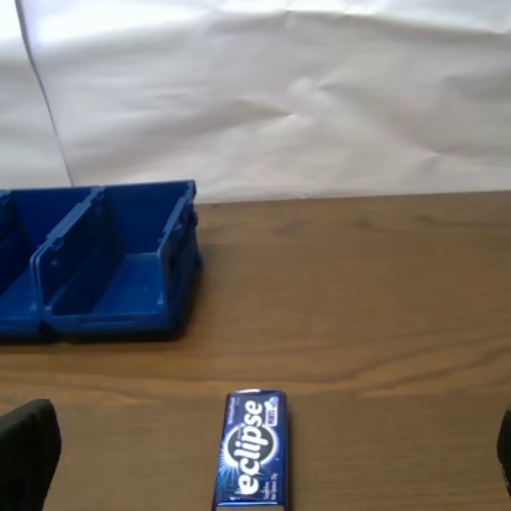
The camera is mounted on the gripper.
| the tray at (122,290) horizontal side vs hand | left |
| the tray at (122,290) along-axis offset from fingertips (millimetres) | 301 |
